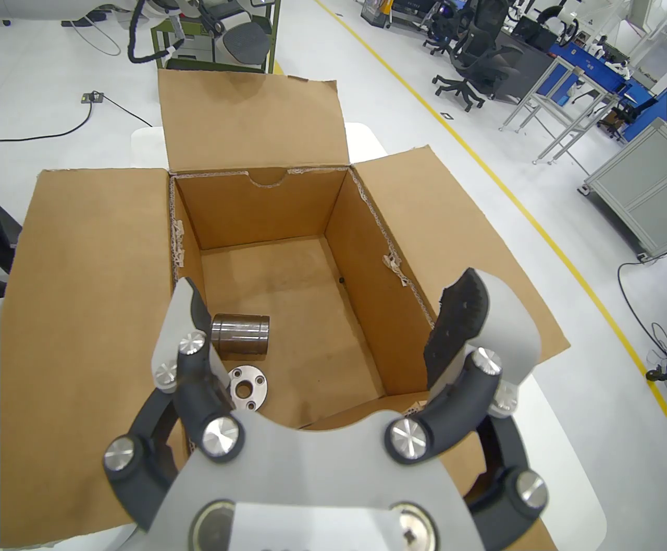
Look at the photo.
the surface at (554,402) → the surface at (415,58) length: 161.8 in
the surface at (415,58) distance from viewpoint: 125.7 in
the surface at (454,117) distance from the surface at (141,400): 127.7 in
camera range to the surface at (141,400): 6.6 in
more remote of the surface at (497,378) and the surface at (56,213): the surface at (56,213)
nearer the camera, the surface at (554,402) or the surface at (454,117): the surface at (554,402)
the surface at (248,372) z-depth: 12.3 in
